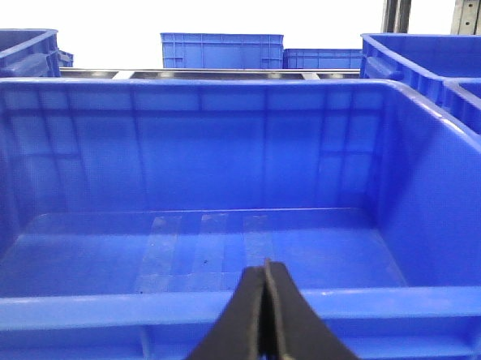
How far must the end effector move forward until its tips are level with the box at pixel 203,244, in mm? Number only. 287
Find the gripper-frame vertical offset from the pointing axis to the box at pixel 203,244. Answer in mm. down: 143
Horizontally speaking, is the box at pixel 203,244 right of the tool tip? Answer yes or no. no
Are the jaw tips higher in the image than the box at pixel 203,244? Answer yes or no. no
